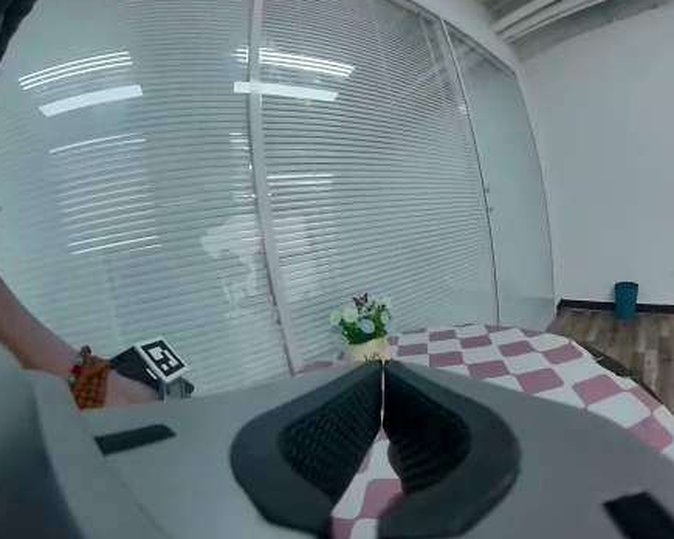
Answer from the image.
Query: How far from the camera would you say the spot at pixel (205,279) is?
a. 98.4cm b. 37.1cm c. 60.4cm d. 22.8cm
Result: c. 60.4cm
Query: camera to the spot at pixel (465,47) distance pls
a. 168.5cm b. 99.3cm
Result: b. 99.3cm
Query: what is distance of the spot at pixel (406,302) to the camera
a. 84.9cm b. 163.7cm
Result: a. 84.9cm
Query: Length of the straight line joining the spot at pixel (465,47) and the spot at pixel (191,349)?
a. 208.5cm b. 109.7cm c. 396.2cm d. 57.7cm
Result: a. 208.5cm
Query: Find the depth of the spot at pixel (191,349).
a. 59.4cm b. 32.4cm
Result: a. 59.4cm
